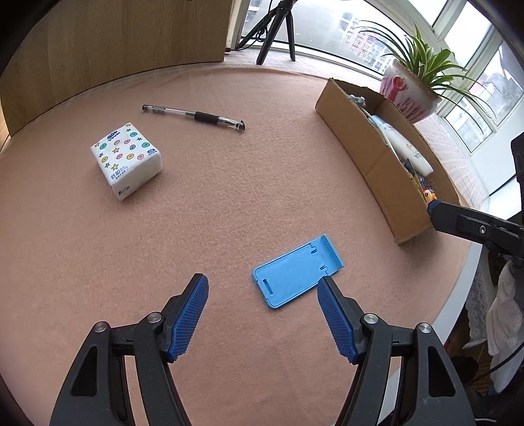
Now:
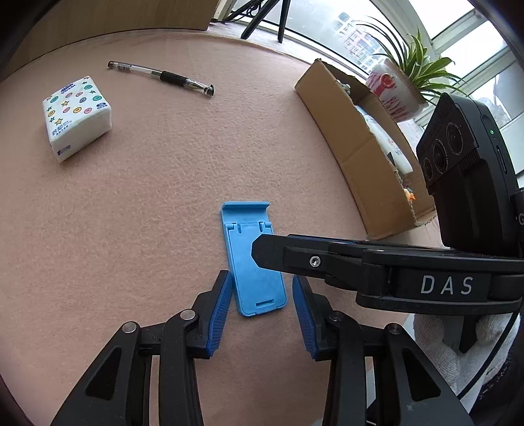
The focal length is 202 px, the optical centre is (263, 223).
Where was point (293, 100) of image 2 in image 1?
[315, 121]
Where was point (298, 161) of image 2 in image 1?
[326, 180]
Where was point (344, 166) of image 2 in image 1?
[367, 178]
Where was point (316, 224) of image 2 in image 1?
[346, 234]
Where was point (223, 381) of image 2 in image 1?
[272, 370]
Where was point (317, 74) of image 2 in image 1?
[331, 94]
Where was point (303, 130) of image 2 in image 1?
[327, 150]
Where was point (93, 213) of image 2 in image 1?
[159, 241]
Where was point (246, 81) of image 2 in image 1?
[270, 110]
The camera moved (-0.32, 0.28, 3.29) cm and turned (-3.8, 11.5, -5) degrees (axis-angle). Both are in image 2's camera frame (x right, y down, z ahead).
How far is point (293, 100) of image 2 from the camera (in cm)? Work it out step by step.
In image 1: (315, 121)
Lens distortion: too large to triangulate
Estimated depth ≈ 24.0 cm
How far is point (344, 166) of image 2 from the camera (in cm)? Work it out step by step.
In image 1: (367, 178)
Lens distortion: too large to triangulate
Estimated depth ≈ 21.8 cm
